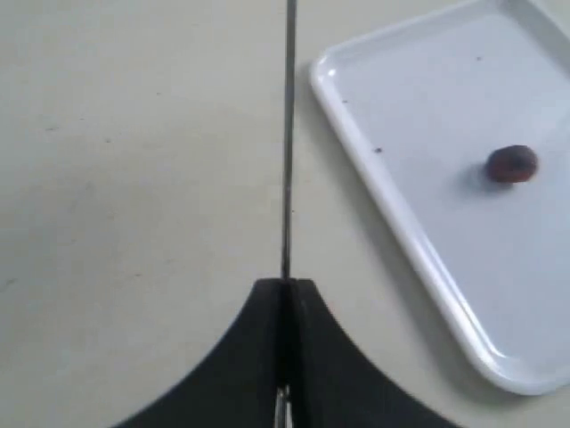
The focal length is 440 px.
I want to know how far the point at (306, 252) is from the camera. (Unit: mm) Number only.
268
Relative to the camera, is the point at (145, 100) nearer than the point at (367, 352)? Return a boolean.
false
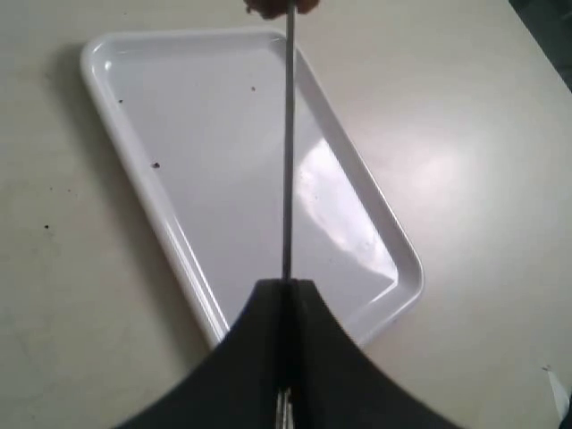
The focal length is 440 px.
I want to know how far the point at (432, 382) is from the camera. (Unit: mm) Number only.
332
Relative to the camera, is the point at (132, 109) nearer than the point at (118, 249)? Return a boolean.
false
